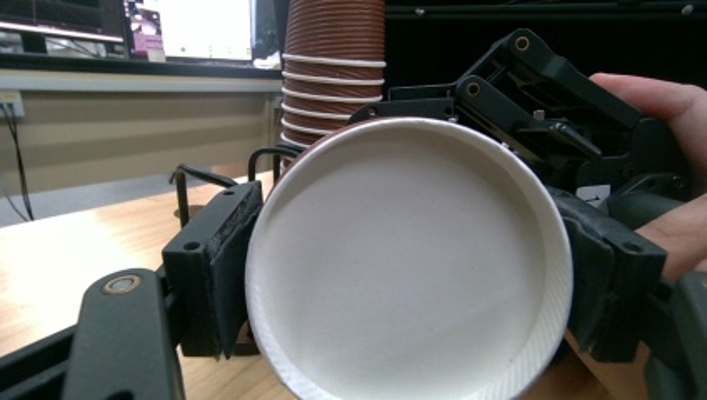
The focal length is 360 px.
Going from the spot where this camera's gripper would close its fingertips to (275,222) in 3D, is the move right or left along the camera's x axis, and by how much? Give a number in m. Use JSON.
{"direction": "left", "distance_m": 0.028}

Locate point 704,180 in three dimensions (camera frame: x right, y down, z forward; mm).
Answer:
(135, -7, 137)

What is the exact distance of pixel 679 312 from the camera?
5.8 centimetres

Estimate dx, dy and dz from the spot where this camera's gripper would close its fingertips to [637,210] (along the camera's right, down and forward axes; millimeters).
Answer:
(97, -2, 22)

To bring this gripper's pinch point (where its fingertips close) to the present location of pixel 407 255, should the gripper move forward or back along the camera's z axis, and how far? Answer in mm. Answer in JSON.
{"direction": "back", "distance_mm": 27}

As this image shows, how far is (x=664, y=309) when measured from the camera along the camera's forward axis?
6.4 cm

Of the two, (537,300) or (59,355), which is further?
(537,300)

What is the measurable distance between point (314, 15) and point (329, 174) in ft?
0.761

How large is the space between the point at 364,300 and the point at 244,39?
2.157m

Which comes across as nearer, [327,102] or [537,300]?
[537,300]

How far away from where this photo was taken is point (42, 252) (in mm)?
353

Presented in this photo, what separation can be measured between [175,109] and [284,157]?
1.430m

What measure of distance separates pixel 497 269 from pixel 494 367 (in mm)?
22

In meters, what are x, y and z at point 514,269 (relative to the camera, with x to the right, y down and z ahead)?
(0.038, 0.016, 0.083)

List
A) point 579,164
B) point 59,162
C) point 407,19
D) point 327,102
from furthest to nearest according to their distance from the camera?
point 59,162
point 407,19
point 327,102
point 579,164

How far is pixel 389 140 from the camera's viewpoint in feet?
0.279

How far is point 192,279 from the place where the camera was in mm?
71

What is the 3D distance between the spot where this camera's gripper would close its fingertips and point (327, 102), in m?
0.194

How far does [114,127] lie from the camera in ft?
4.526

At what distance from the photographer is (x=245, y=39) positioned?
6.434 feet

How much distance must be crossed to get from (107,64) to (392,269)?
1263 millimetres

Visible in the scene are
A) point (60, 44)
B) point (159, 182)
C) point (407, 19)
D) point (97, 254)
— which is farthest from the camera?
point (159, 182)

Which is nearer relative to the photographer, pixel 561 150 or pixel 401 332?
pixel 401 332

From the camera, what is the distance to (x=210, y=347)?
0.076 metres

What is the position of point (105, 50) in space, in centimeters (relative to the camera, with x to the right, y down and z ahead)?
(-109.3, -66.0, 159.1)

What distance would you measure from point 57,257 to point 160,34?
1723mm

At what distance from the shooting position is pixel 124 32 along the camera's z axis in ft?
5.291
